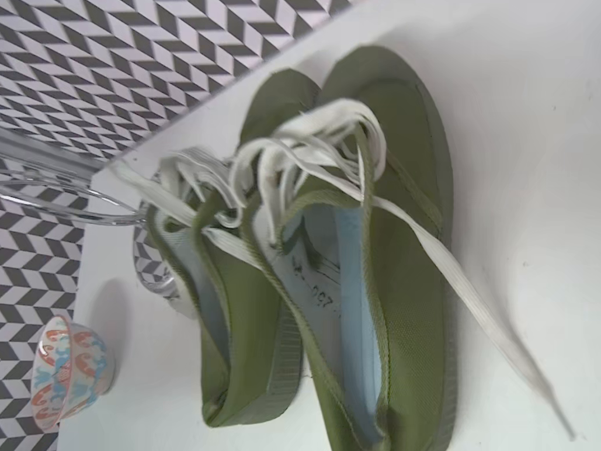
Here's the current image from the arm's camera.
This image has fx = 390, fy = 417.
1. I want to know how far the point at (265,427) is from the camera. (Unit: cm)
It's roughly 30.5 centimetres from the lens.
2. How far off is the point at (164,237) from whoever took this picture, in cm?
About 28.5 centimetres.
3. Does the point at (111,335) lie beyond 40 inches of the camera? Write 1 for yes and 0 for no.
0
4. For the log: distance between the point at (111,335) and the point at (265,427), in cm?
About 29.6 centimetres.
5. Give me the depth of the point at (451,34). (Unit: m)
About 0.273 metres.
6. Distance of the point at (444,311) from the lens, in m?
Maybe 0.193 metres.
